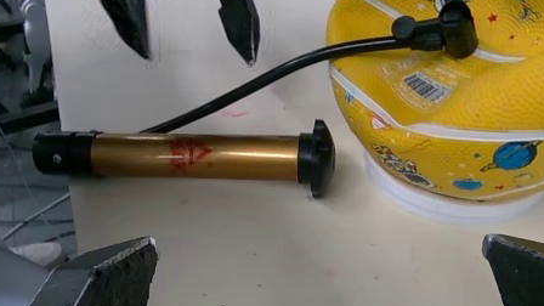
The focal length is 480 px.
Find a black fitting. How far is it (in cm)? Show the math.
Pixel: (315, 146)
Opposite edges: (316, 120), (316, 197)
Span in the image = 197 − 120 = 77 px
True span ≈ 4.8 cm
Distance from the camera = focal length × true span ÷ span in the image = 480 × 4.8 ÷ 77 = 29.9 cm
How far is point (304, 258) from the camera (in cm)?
26.8
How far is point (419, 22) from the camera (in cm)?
25.3
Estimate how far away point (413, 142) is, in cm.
24.0
